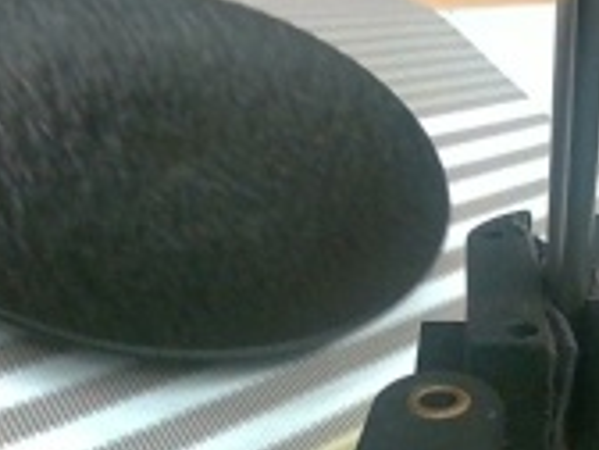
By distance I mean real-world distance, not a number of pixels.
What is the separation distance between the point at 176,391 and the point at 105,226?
0.213 feet

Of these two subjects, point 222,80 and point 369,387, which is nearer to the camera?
point 369,387

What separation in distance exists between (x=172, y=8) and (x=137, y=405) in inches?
7.77

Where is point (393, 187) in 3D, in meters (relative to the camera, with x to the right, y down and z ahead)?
(0.040, -0.015, 0.323)

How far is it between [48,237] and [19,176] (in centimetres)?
3.1

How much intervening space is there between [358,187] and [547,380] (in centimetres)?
24.9

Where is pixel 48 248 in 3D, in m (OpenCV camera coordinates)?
(-0.076, 0.008, 0.266)

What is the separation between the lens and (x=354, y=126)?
35.0cm

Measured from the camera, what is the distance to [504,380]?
77mm

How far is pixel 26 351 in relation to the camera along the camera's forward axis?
0.251 metres

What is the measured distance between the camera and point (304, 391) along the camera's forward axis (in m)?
0.260

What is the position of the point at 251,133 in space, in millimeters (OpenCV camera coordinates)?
(-18, -38, 338)

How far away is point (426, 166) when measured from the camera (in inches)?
13.00

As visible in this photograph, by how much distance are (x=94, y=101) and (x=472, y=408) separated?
28.3 cm

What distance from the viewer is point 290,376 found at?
26.3 cm

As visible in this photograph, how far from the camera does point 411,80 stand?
424mm

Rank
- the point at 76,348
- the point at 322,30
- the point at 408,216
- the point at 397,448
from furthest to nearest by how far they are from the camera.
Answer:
the point at 322,30, the point at 408,216, the point at 76,348, the point at 397,448

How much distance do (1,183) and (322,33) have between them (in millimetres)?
208

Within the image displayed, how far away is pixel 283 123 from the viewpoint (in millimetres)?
347

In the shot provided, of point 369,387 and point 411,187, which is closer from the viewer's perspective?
point 369,387

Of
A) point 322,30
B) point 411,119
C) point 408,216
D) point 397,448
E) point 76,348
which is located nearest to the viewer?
point 397,448

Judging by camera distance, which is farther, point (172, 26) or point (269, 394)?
point (172, 26)

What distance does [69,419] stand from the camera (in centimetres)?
23.7
